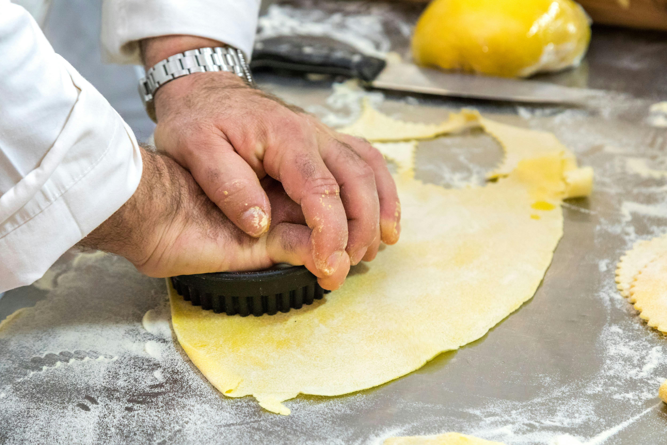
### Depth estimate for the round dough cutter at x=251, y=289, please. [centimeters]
About 39.2 cm

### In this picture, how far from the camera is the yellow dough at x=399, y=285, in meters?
About 0.433 m

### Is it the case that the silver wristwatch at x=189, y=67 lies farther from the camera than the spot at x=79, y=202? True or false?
True

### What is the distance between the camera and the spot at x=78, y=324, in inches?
About 16.0 in

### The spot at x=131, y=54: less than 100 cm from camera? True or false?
True

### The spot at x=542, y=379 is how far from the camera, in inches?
About 14.9 in

